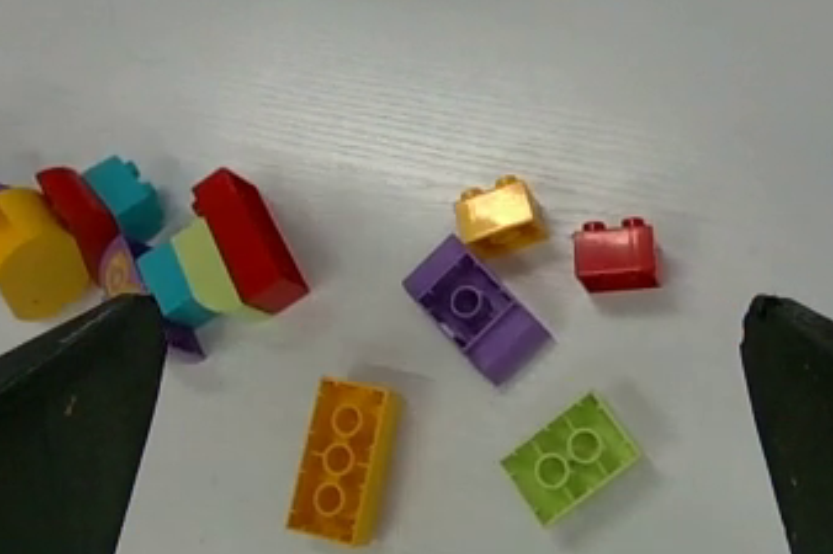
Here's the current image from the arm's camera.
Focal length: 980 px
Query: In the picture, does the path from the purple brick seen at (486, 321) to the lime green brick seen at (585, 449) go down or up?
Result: down
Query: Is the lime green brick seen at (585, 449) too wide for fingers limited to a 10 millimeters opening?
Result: Yes
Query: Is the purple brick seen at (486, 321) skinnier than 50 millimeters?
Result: Yes
